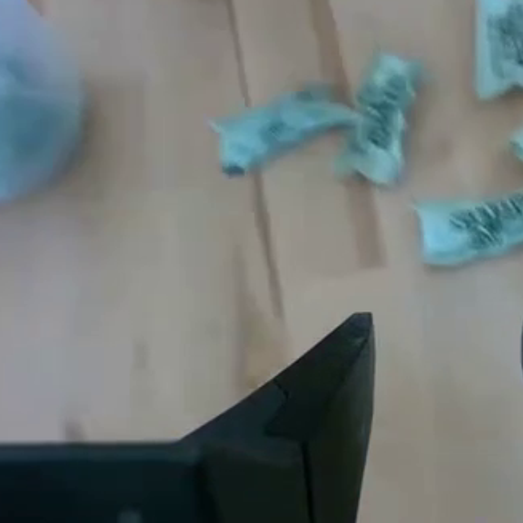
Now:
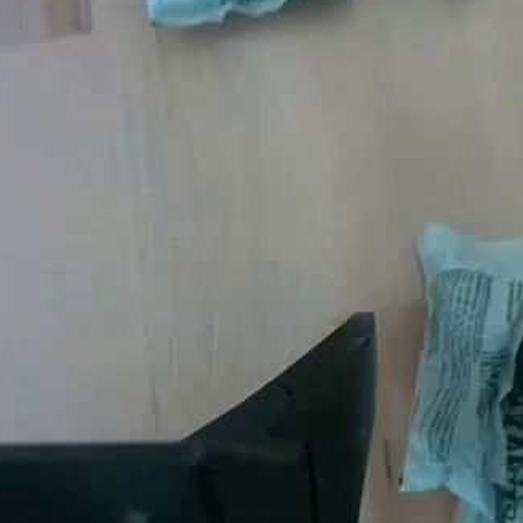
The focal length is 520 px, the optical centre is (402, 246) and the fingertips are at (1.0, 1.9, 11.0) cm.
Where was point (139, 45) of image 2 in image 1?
[416, 272]
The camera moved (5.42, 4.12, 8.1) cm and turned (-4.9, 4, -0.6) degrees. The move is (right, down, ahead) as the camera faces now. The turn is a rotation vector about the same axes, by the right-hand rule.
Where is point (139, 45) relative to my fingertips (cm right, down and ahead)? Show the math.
Same point in image 1: (416, 272)
Lens distortion: small
With the camera's turn undone = (416, 272) rotated by (4.9, -4, 0.6) degrees = (380, 227)
Parallax in x = 380 − 139 = 241 px
Pixels from centre = 380 − 402 = -22 px
Depth = (focal length × move right − pixels from centre × move ahead) / parallax = (520 × 5.42 − (-22) × 8.1) / 241 = (2818.4 − (-178.2)) / 241 = 2996.6 / 241 = 12.4 cm
Right of the camera = (x − centre x) × depth / focal length = (139 − 402) × 12.4 / 520 = -6.3 cm
Down from the camera = (y − centre y) × depth / focal length = (45 − 246) × 12.4 / 520 = -4.8 cm
From the fingertips = (right, down, depth) − fingertips = (-6.3, -4.8, 12.4) − (1.0, 1.9, 11.0) = (-7.3, -6.7, 1.4) cm
Between the fingers? no
